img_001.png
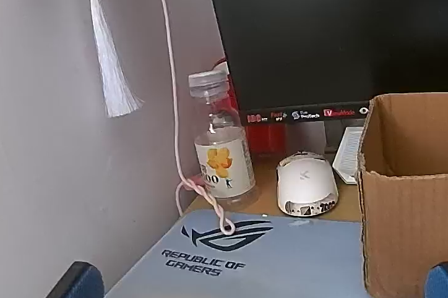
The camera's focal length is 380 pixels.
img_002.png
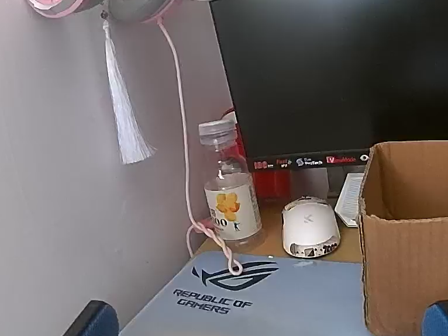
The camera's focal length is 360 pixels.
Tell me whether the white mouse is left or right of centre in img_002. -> Right
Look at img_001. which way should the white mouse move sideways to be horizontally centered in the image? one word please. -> Left
